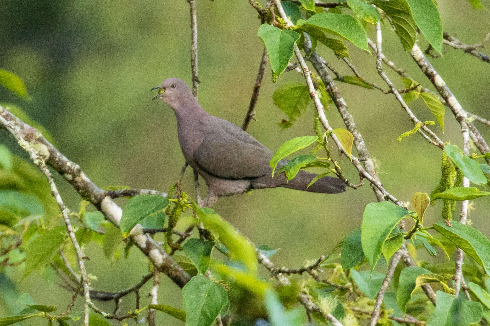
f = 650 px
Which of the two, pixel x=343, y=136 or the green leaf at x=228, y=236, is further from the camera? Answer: Pixel x=343, y=136
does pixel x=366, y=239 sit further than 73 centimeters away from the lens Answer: Yes
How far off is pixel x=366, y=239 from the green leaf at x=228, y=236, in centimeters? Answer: 24.5 centimeters
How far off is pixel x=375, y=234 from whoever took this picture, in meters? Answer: 0.994 meters
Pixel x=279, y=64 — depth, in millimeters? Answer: 1061 millimeters
